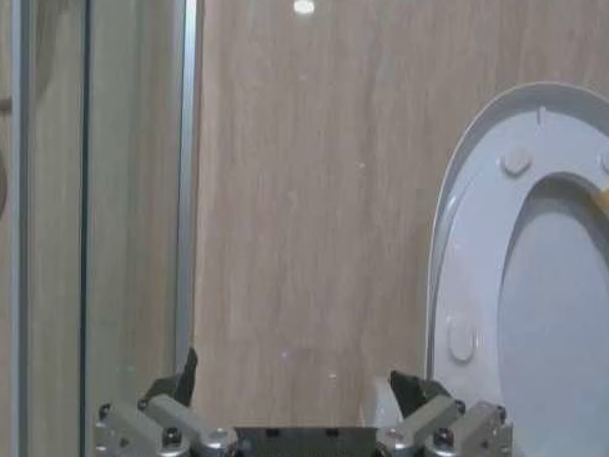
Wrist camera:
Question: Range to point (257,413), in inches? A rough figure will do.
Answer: 31 in.

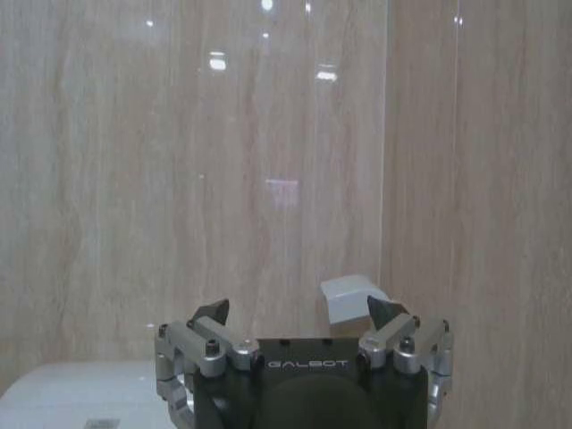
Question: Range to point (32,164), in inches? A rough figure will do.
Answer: 23 in.

